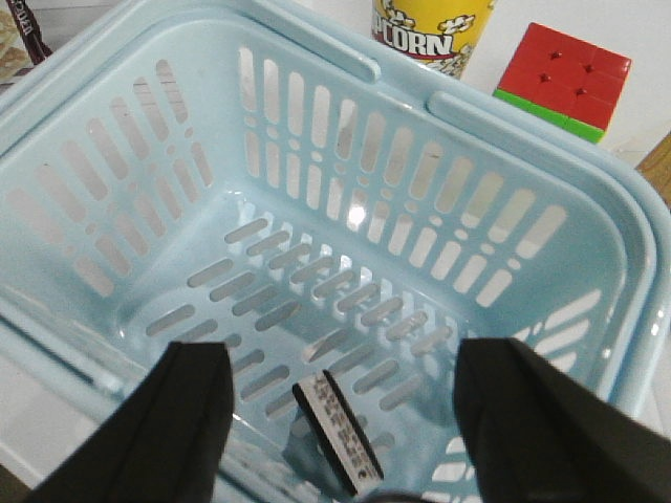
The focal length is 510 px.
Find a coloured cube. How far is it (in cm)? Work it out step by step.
Location: (567, 81)
Edge pixels: (514, 56), (616, 102)
Apparent size = √((616 - 514)² + (102 - 56)²) = 112 px
True size ≈ 8.6 cm
Distance from the camera = focal length · true size / apparent size = 510 · 8.6 / 112 = 39.2 cm
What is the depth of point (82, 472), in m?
0.076
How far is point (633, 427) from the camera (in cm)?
7.9
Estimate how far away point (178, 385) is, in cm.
9.7
